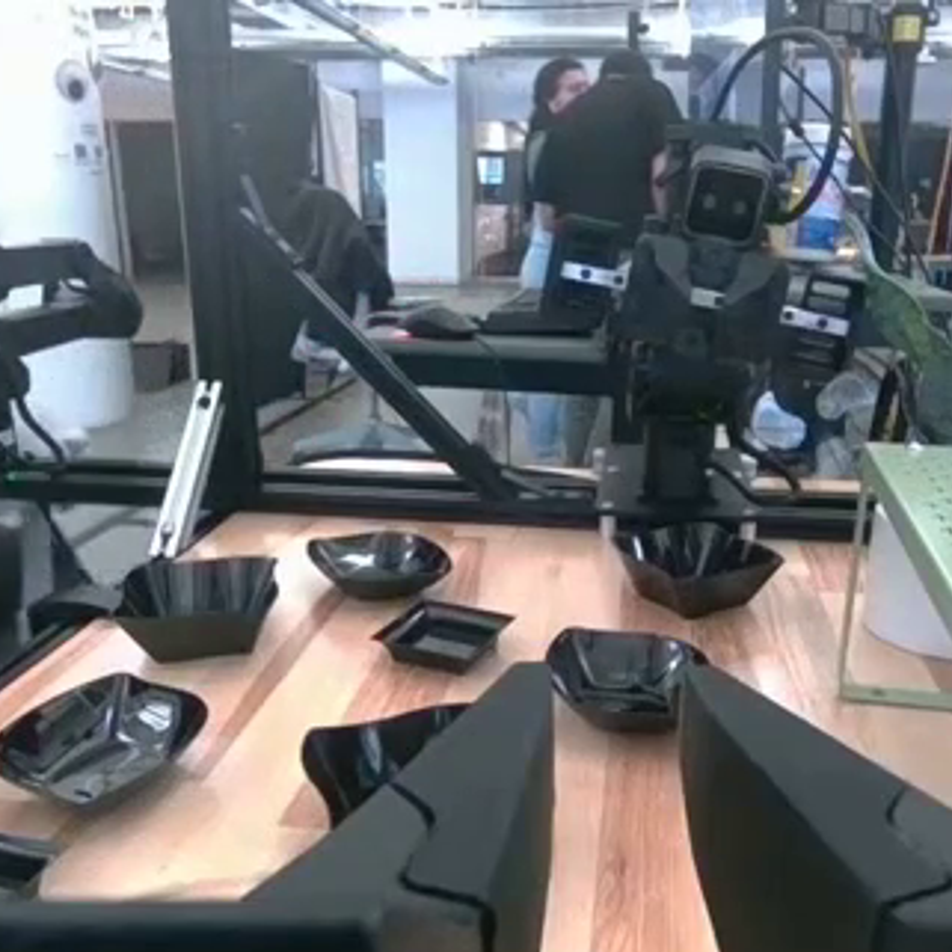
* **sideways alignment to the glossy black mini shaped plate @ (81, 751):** Left: 205 mm.
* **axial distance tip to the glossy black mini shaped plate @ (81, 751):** 263 mm.
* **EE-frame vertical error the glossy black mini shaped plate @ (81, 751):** Down: 177 mm.
